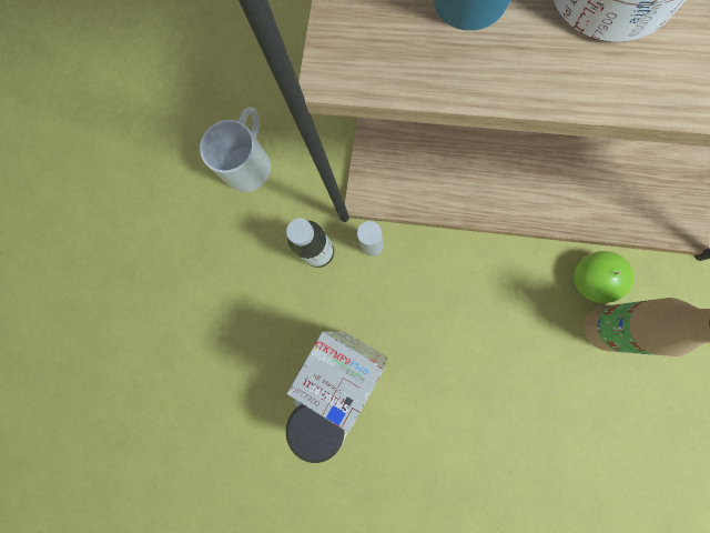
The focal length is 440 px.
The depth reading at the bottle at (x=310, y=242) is 52.0 cm.
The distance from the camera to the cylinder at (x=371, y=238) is 54.6 cm.
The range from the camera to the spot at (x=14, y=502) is 61.9 cm.
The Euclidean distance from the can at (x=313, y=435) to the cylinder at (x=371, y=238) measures 24.0 cm.
